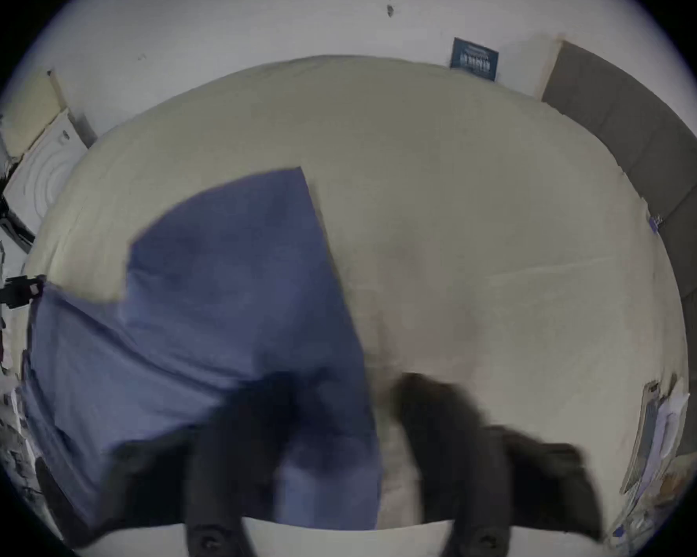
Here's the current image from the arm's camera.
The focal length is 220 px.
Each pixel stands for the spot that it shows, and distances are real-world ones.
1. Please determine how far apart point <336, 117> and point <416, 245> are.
17.6 centimetres.
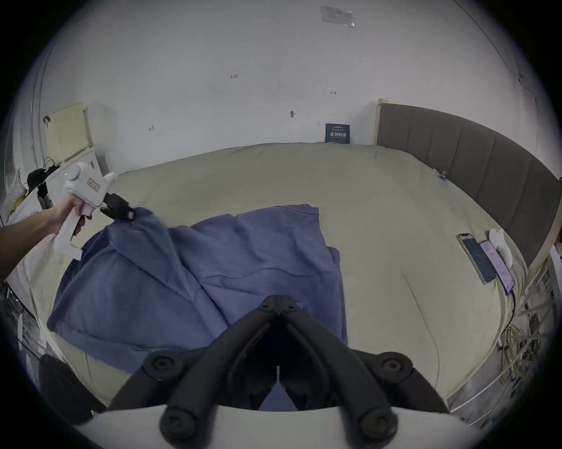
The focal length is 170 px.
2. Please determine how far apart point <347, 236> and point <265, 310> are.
21.9 centimetres.
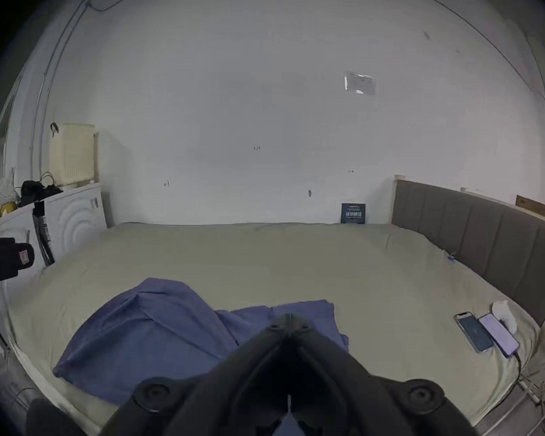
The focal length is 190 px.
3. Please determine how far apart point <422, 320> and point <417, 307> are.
5.3 centimetres.
